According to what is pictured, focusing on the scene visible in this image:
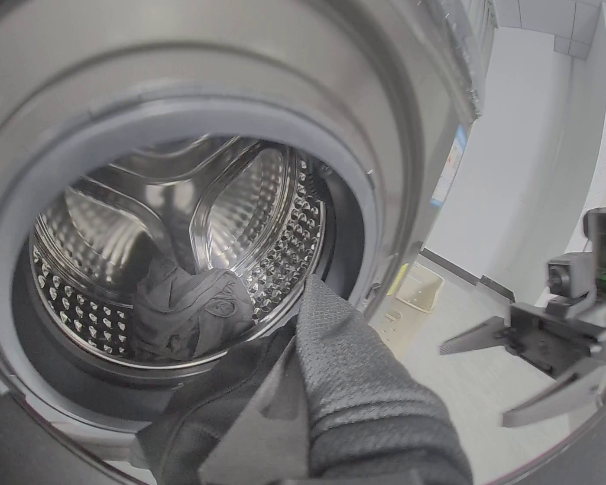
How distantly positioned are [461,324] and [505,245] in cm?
137.8

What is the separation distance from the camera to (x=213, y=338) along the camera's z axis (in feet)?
0.987

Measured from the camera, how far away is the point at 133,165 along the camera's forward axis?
10.85 inches

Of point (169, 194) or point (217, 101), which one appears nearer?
point (217, 101)

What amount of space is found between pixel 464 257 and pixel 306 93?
8.532 ft

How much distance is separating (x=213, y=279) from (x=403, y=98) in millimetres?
335

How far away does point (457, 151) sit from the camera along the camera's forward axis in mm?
251

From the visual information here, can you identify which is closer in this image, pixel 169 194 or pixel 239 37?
pixel 239 37

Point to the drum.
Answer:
(246,202)

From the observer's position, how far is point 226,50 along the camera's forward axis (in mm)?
71

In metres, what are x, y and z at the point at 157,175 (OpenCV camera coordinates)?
(-0.226, -0.097, 0.301)

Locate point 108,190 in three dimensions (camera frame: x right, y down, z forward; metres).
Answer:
(-0.297, -0.070, 0.274)

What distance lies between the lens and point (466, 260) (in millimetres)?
2041

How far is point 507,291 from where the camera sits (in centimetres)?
184.7

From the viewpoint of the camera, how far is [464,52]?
0.142 metres

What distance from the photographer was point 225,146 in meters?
0.351

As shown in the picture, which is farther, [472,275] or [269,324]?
[472,275]

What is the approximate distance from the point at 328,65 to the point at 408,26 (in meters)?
0.074
